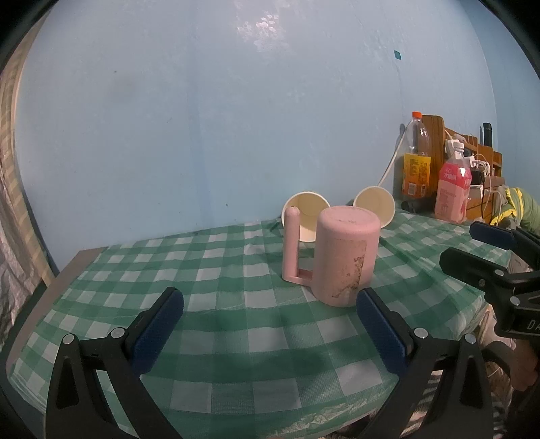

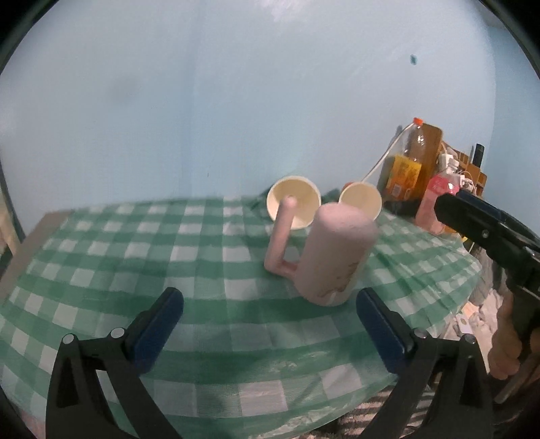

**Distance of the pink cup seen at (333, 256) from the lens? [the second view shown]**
Estimated at 18.0 centimetres.

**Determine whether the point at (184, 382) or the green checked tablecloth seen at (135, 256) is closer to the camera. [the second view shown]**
It's the point at (184, 382).

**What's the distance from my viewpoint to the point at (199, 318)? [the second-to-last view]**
Estimated at 20.2 centimetres.

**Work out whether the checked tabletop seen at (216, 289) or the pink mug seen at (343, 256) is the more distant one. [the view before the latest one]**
The checked tabletop sits farther back.

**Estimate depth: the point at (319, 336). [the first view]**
About 17.2 centimetres.

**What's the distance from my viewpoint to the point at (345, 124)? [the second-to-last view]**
42.0 centimetres from the camera.

